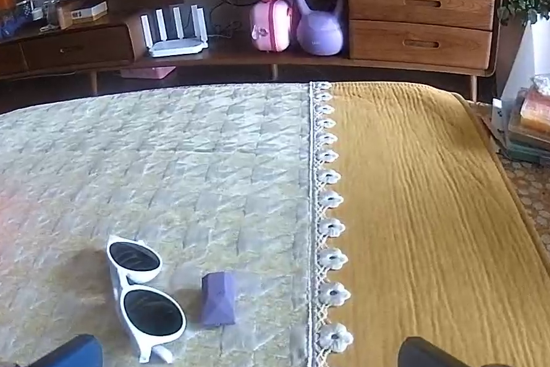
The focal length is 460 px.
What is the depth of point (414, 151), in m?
0.426
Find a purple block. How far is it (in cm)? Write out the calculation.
Pixel: (215, 286)
Edge pixels: (218, 326), (219, 272)
Size in pixels = sqrt((219 - 218)^2 + (326 - 272)^2) = 54 px
Actual size ≈ 3.5 cm
Distance from the camera = focal length * actual size / size in pixels = 460 * 3.5 / 54 = 29.8 cm
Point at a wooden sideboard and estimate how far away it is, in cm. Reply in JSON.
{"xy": [421, 18], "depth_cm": 132.2}
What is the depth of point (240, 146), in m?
0.454
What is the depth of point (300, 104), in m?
0.518
